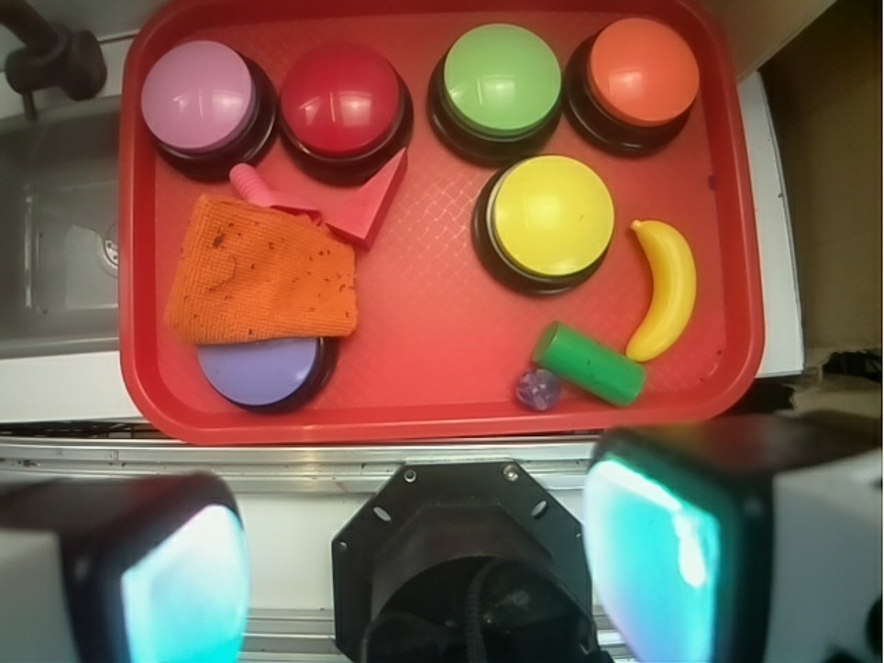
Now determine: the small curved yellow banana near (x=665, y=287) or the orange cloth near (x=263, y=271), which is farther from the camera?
In this photo, of the small curved yellow banana near (x=665, y=287) and the orange cloth near (x=263, y=271), the more distant one is the small curved yellow banana.
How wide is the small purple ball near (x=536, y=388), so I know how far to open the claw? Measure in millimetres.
The true width of the small purple ball near (x=536, y=388) is 28 millimetres.
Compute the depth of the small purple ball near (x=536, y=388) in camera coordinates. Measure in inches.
The depth of the small purple ball near (x=536, y=388) is 10.7 inches.
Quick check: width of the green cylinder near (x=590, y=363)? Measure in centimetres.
Width-wise, the green cylinder near (x=590, y=363) comes in at 2.9 centimetres.
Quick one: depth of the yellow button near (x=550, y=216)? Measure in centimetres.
Along the camera's viewing axis, the yellow button near (x=550, y=216) is 26.0 centimetres out.
